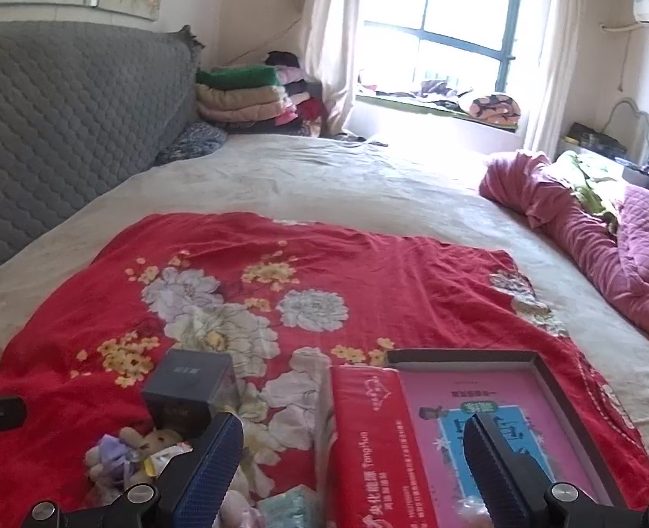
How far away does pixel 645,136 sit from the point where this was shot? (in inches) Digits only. 87.3
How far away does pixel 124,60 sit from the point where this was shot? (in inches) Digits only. 42.8
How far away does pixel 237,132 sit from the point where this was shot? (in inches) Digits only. 75.3
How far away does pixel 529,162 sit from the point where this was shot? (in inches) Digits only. 42.7
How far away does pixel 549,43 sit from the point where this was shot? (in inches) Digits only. 88.6
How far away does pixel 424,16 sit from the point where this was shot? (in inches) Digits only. 117.9
